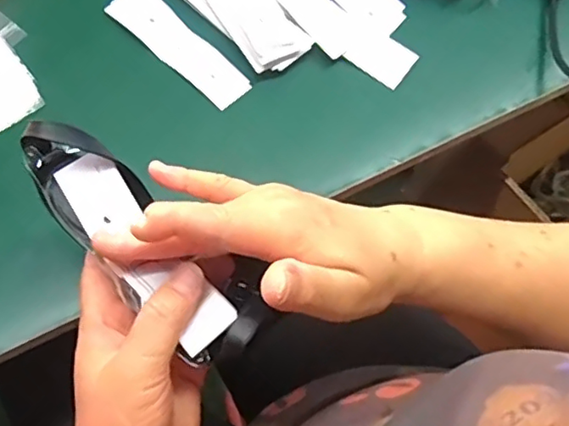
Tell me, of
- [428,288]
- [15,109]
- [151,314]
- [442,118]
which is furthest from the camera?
[442,118]

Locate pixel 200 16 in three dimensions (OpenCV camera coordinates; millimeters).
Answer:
(-70, -164, 483)

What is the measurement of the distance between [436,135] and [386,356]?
0.835 ft

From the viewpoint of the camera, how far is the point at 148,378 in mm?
283

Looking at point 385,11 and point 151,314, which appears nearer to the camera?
point 151,314

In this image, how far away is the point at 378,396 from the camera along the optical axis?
38.6 cm

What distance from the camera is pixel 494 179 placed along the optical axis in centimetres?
59.3

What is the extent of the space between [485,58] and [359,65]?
0.347ft

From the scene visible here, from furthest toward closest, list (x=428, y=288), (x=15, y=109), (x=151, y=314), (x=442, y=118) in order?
(x=442, y=118) > (x=15, y=109) > (x=428, y=288) > (x=151, y=314)

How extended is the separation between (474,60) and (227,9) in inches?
8.07

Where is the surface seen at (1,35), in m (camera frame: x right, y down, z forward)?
(-0.230, -0.145, 0.450)

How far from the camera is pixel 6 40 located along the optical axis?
454 millimetres

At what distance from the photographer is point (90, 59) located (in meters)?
0.461

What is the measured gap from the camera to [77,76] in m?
0.454

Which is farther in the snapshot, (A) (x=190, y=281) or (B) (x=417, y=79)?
(B) (x=417, y=79)

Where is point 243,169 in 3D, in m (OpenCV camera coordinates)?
(-0.031, -0.033, 0.448)

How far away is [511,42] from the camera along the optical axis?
0.519 m

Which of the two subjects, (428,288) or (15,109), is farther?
(15,109)

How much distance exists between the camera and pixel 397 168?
45.1 centimetres

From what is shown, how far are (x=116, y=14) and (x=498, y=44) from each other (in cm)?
31.8

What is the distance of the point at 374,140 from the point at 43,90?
10.31 inches

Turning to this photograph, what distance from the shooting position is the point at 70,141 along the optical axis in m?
0.308

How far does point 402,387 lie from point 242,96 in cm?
23.6
